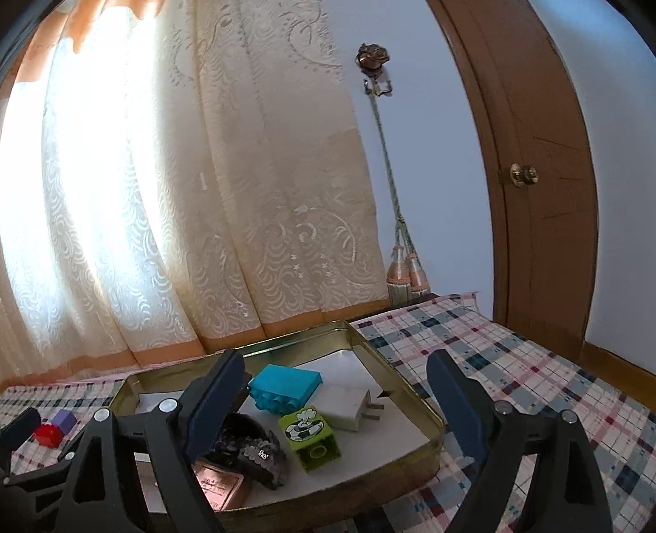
### quick q: the gold metal tin located at [399, 382] farther from cam than the brown door located at [544, 179]? (yes/no)
No

### Estimate how far from the lens the green brick located at [310, 435] is. [inches]
6.0

### Which is closer: the copper plate located at [218, 487], the white plug located at [353, 405]?
copper plate

### Please report the distance between the lens and the curtain tassel located at [405, 274]. [inches]
17.7

### If I'm looking through this camera, how far away is the plaid cloth located at [522, 370] (inches)?
7.7

### What's the z-distance of point [264, 445] from the camera (inches)?
5.9

